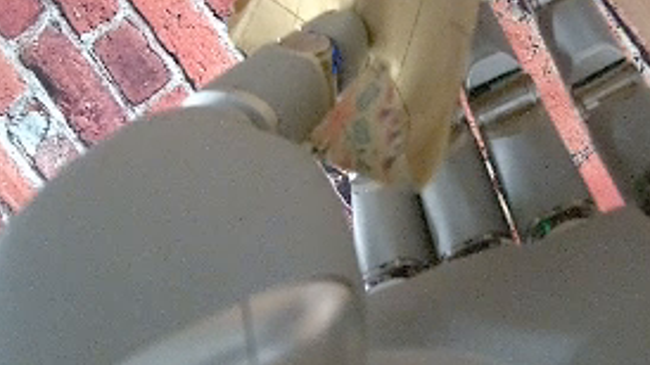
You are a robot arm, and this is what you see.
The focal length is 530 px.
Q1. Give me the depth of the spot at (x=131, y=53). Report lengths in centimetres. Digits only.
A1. 62.4

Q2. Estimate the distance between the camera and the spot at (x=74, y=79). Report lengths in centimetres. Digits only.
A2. 64.2

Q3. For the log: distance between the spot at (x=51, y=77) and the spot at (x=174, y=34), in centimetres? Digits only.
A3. 15.0

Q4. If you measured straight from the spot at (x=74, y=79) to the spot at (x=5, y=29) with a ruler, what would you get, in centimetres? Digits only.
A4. 9.4

